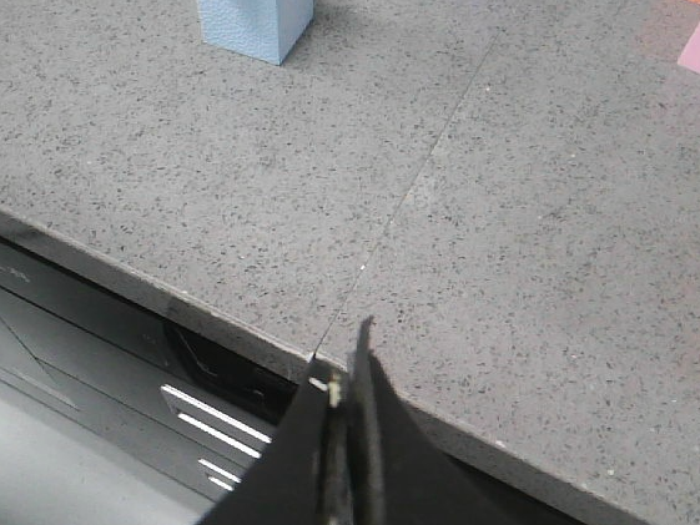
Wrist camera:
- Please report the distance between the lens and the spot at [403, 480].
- 7.6 cm
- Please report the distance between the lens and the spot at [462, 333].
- 30.9 cm
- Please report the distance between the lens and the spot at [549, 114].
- 39.7 cm
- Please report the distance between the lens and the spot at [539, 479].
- 28.1 cm
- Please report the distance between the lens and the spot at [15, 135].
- 36.9 cm
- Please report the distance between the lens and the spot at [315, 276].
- 32.3 cm
